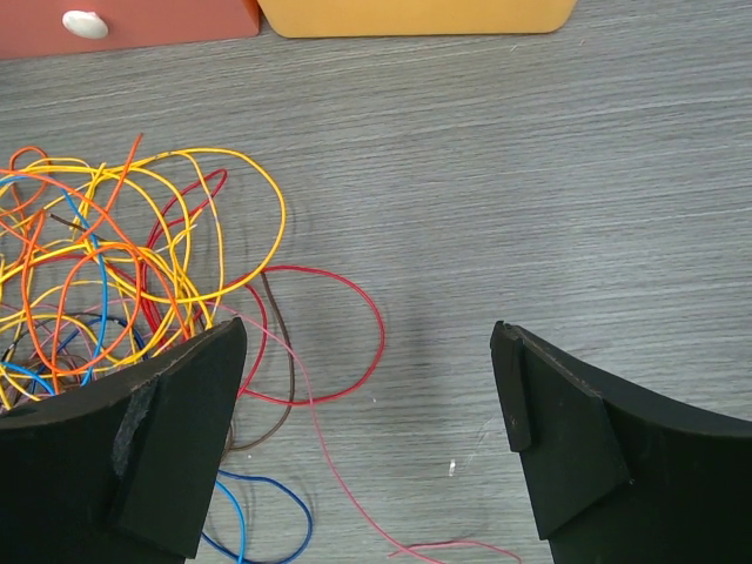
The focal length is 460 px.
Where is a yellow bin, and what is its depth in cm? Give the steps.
Pixel: (294, 18)
Edge pixels: (268, 18), (566, 18)
Size in the image = 566 − 268 = 298 px
Real size ≈ 16.8 cm
Depth = focal length × real size / size in the image = 460 × 16.8 / 298 = 25.9 cm
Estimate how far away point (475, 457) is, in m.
0.24
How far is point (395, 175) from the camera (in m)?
0.27
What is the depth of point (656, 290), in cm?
24.4
